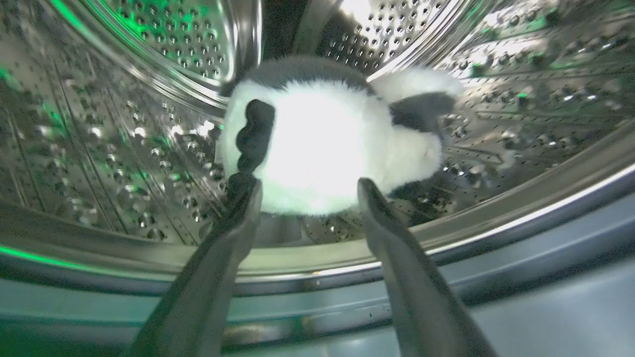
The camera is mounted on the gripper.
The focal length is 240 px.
The camera's distance to the grey door seal at (x=495, y=278) comes out to 12.0 centimetres.
From the lens, the spot at (x=276, y=310) is about 11.7 centimetres away.
Measured from the camera, the spot at (x=511, y=345) is 10.4 centimetres away.
The spot at (x=77, y=258) lies at roughly 8.3 centimetres from the camera.
